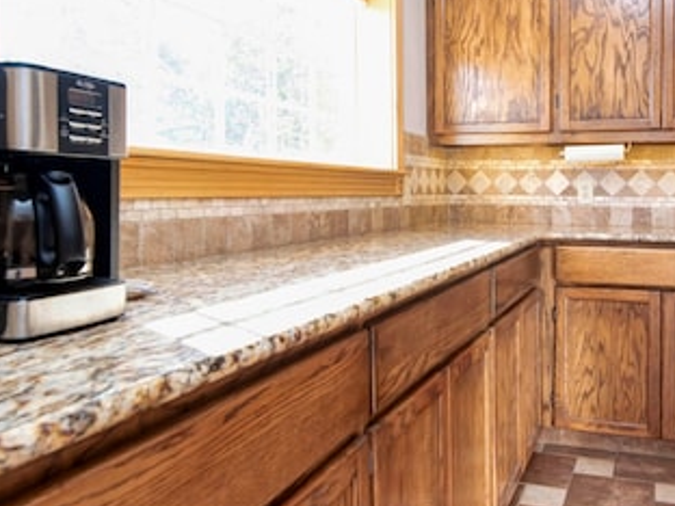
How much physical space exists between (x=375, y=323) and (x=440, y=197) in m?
2.19

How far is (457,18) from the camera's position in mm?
2872

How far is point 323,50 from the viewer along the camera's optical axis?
239cm

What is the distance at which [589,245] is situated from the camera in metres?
2.46

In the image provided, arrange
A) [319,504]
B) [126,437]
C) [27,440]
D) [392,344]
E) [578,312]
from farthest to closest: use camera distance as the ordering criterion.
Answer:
[578,312]
[392,344]
[319,504]
[126,437]
[27,440]

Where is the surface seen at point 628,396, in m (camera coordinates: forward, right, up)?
(2.44, 1.20, -0.59)

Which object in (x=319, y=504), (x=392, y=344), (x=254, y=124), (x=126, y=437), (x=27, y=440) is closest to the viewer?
(x=27, y=440)

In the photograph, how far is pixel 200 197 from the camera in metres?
1.61

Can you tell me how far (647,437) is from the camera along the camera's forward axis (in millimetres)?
2412

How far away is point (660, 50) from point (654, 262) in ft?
3.11

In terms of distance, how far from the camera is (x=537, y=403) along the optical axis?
2535 millimetres

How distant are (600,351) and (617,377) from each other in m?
0.12

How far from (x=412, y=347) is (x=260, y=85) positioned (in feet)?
3.68

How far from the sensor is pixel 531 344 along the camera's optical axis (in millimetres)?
2314

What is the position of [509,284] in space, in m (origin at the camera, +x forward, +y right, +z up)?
(1.98, 0.56, -0.10)

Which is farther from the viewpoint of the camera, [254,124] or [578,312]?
[578,312]

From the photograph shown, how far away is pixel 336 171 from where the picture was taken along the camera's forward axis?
2.17 metres

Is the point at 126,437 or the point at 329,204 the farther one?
the point at 329,204

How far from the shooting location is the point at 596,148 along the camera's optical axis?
2.72 metres

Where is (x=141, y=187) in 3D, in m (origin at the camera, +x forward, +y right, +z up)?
(1.45, -0.40, 0.15)

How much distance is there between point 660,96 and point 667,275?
0.81 m

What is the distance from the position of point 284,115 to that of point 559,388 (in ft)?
5.14
